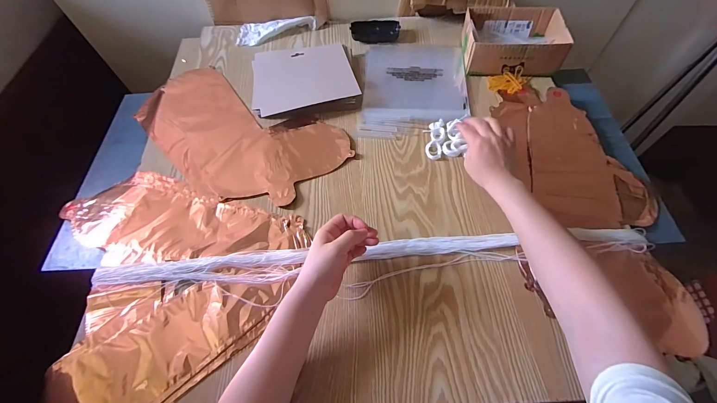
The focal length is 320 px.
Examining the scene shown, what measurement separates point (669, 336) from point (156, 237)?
74.9 cm

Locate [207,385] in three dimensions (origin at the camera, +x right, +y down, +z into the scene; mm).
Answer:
(-192, 233, 405)

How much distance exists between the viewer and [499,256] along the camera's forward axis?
0.474 metres

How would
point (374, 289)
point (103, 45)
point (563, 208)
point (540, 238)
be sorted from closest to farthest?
point (540, 238), point (374, 289), point (563, 208), point (103, 45)

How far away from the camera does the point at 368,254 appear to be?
0.472 meters

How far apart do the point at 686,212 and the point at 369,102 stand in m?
0.835

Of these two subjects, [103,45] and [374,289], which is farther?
[103,45]

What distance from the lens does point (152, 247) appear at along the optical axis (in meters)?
0.502

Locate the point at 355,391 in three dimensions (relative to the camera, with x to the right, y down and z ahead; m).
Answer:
(-0.004, 0.234, 0.393)

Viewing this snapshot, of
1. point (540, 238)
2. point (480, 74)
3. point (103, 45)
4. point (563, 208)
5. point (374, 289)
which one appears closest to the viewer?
point (540, 238)

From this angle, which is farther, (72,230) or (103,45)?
(103,45)

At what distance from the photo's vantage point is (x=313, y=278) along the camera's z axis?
0.370 metres

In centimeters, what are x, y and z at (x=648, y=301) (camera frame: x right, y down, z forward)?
(40.6, 14.0, 44.7)

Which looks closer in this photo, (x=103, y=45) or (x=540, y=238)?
(x=540, y=238)

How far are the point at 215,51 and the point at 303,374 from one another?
0.716 m

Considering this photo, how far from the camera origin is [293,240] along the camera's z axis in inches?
19.44

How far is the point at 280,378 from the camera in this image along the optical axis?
0.352 meters

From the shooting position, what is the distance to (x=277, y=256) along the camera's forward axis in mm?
471

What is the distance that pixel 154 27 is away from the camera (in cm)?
95.4

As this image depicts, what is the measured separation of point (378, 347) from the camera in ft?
1.369

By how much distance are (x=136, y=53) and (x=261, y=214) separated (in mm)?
818

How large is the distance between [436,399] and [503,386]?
8.6cm

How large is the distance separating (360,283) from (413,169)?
0.722 feet
